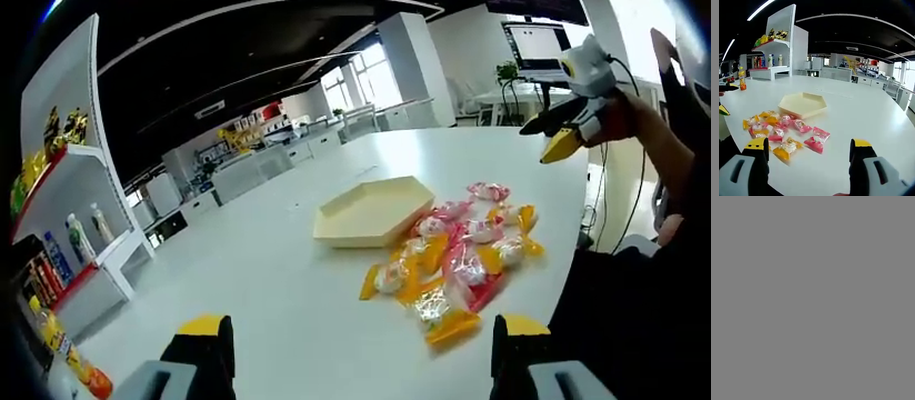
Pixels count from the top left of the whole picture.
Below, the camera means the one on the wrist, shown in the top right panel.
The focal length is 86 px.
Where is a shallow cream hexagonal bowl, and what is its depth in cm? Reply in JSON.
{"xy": [803, 104], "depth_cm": 40.5}
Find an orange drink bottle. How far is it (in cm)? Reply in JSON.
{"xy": [742, 80], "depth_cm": 59.2}
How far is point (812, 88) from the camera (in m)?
0.688
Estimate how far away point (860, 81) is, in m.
2.013
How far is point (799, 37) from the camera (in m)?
2.685
